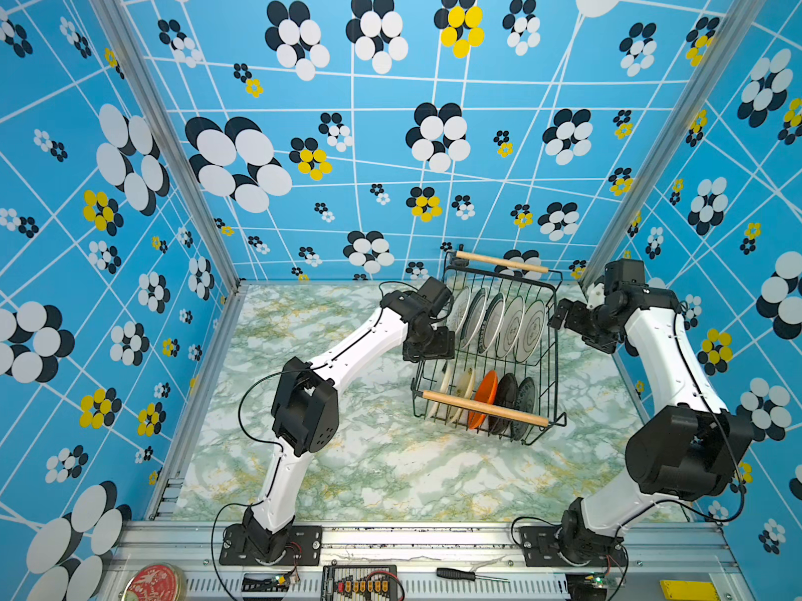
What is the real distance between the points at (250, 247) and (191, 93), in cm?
43.8
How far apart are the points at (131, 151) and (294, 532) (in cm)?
87.4
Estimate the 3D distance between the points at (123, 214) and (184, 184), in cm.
23.4
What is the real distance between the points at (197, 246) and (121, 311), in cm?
35.5
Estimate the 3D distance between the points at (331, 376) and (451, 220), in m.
0.718
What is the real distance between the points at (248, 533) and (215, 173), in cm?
84.4
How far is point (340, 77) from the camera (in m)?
0.808
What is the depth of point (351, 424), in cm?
92.2
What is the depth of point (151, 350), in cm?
85.4
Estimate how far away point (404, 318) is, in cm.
62.7
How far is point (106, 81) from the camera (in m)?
0.717
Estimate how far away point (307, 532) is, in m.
0.765
